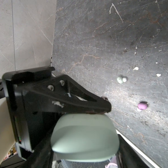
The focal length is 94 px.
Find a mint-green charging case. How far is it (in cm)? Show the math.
Pixel: (84, 138)
Edge pixels: (51, 137), (118, 138)
Span in the image = sqrt((118 - 51)^2 + (138 - 137)^2) = 67 px
Real span ≈ 5.6 cm
Distance from the camera = focal length * real span / span in the image = 94 * 5.6 / 67 = 7.9 cm
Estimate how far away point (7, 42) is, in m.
0.49
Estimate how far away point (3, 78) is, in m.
0.09
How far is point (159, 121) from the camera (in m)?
0.23
